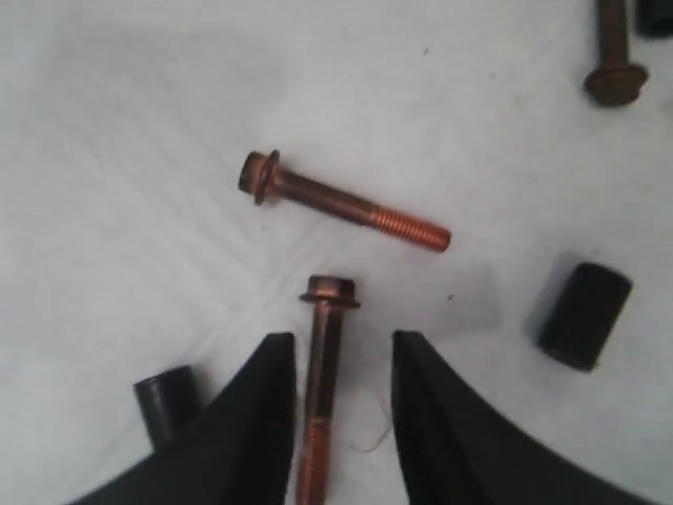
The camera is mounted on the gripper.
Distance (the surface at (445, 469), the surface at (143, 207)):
143 mm
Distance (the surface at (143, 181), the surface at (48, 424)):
85 mm
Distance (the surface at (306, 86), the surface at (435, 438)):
145 mm
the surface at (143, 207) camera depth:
182 mm
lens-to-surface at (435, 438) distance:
79 mm
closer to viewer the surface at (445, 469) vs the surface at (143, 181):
the surface at (445, 469)
